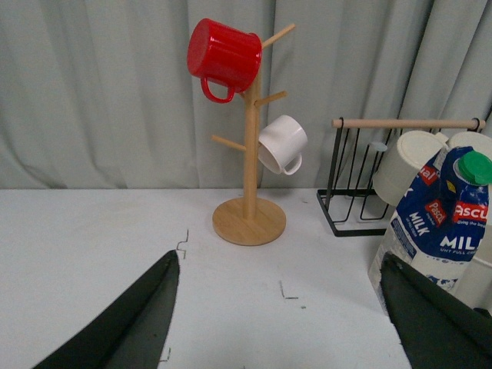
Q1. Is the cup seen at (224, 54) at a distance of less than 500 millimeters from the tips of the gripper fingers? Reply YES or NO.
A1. YES.

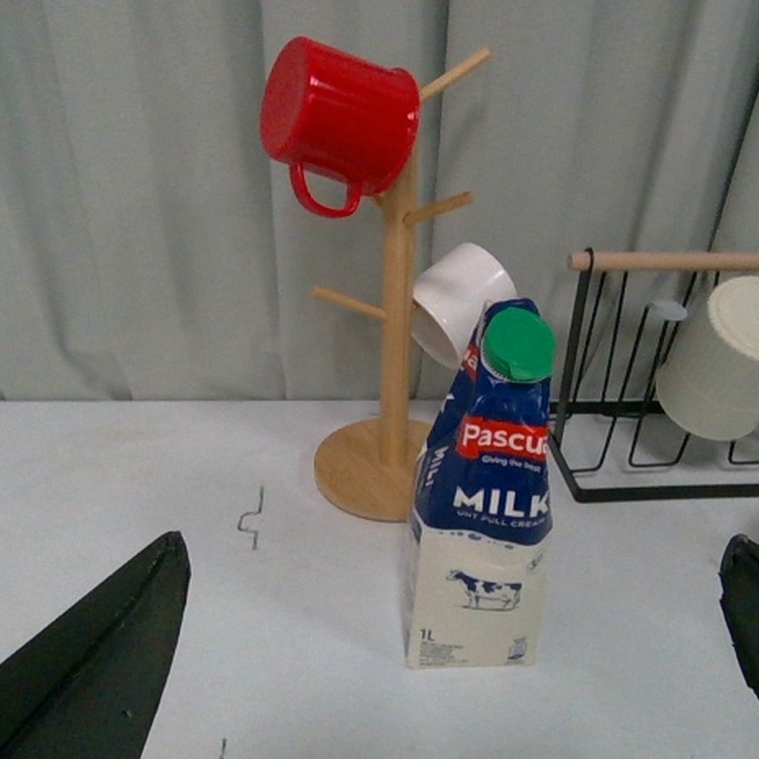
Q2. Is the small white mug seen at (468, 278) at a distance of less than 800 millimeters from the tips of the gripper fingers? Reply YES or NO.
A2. YES.

